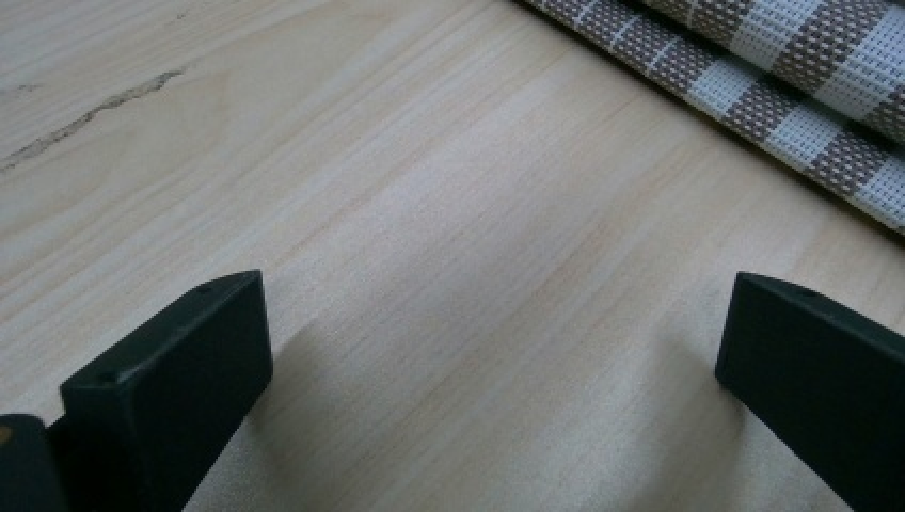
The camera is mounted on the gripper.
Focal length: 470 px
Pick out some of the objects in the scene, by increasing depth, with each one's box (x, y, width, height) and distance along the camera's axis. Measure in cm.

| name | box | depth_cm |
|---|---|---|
| brown white checkered cloth | [645, 0, 260, 145] | 10.5 |
| brown white checkered cloth | [527, 0, 378, 235] | 11.1 |

